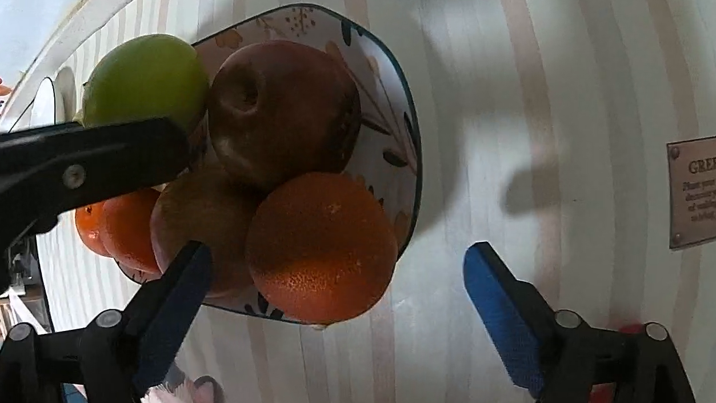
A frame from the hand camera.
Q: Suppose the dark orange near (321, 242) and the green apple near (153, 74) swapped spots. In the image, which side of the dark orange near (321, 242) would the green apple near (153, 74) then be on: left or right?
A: right
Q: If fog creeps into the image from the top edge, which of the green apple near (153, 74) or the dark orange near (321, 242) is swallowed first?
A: the green apple
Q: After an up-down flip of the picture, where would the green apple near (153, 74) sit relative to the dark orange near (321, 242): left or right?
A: left
